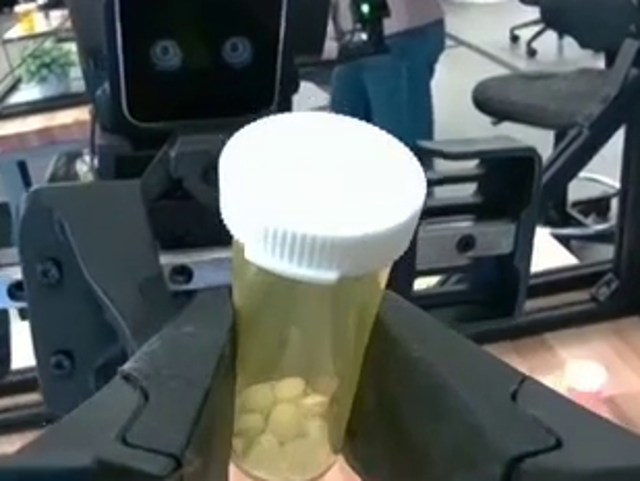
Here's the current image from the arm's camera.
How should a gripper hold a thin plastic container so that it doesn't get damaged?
It should squeeze the sides gently but firmly, without crushing the plastic.
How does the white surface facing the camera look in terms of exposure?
Very bright and overexposed
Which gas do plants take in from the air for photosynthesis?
Plants take in carbon dioxide for photosynthesis.
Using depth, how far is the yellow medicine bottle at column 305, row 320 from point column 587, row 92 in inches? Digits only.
82.0
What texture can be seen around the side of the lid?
The side of the lid has fine vertical ridges.
